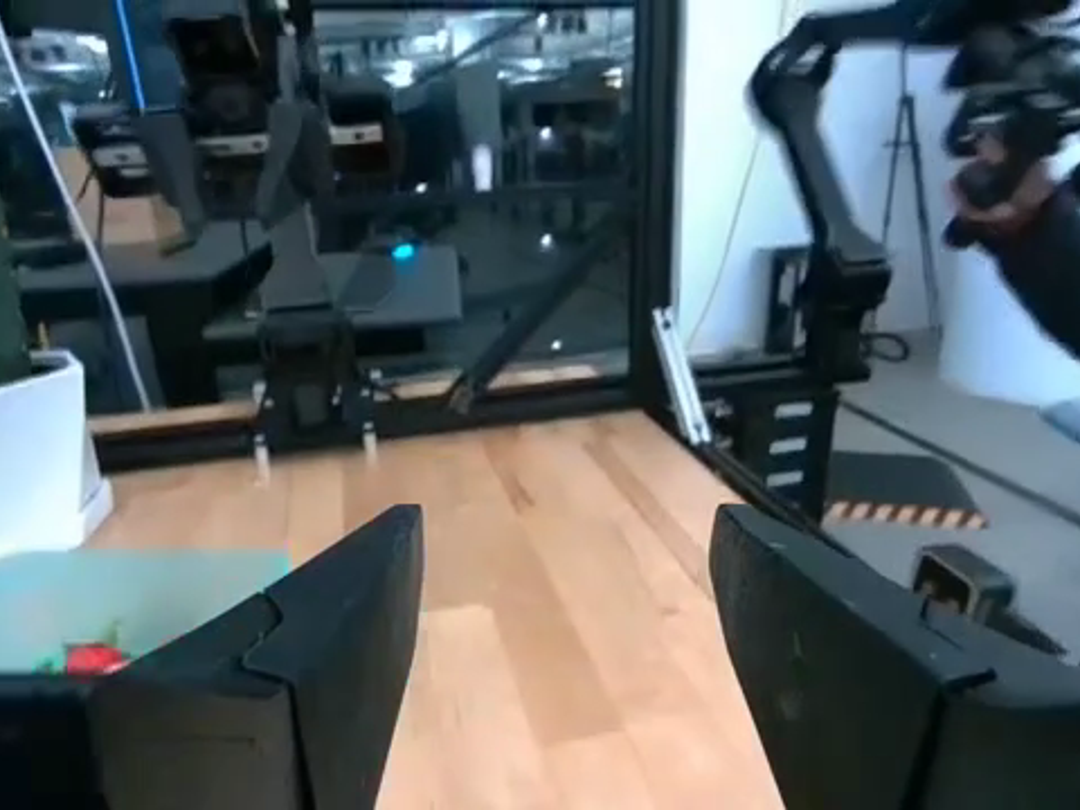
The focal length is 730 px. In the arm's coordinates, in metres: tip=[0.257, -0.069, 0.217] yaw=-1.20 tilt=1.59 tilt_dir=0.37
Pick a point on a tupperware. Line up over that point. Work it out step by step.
Tupperware: at (118, 590)
Spot straight below the gripper: below the picture
Gap right in the picture ~ -0.258 m
Gap up in the picture ~ 0.291 m
Picture right, in the arm's axes = (cos(yaw), sin(yaw)) = (cos(-1.20), sin(-1.20)) = (0.362, -0.932)
Picture up, in the arm's axes = (-sin(yaw), cos(yaw)) = (0.932, 0.362)
Move = gap right * picture right + gap up * picture up = -0.258 * (0.362, -0.932) + 0.291 * (0.932, 0.362) = (0.178, 0.346) m
New position = tip + move = (0.257, -0.069) + (0.178, 0.346) = (0.435, 0.277) m
Distance to move = sqrt(0.178**2 + 0.346**2) = 0.389 m
Lined up before moving (within 0.02 m)? 0.389 >= 0.02, so no
